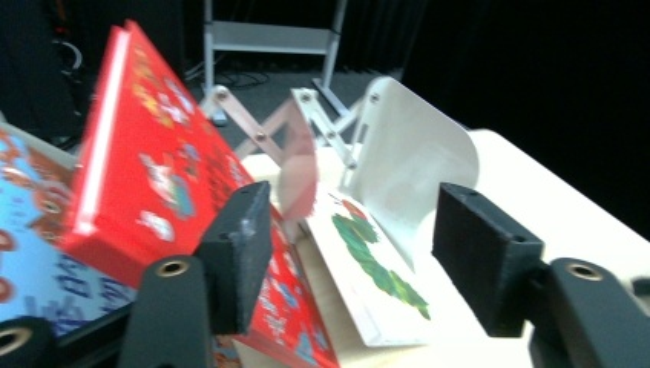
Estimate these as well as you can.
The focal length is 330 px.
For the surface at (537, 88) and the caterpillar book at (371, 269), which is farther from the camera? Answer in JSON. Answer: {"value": "surface at (537, 88)"}
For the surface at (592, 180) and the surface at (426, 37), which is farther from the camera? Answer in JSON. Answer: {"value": "surface at (426, 37)"}
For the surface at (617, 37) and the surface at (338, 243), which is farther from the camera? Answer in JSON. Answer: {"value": "surface at (617, 37)"}
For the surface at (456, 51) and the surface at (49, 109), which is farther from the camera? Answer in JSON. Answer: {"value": "surface at (456, 51)"}
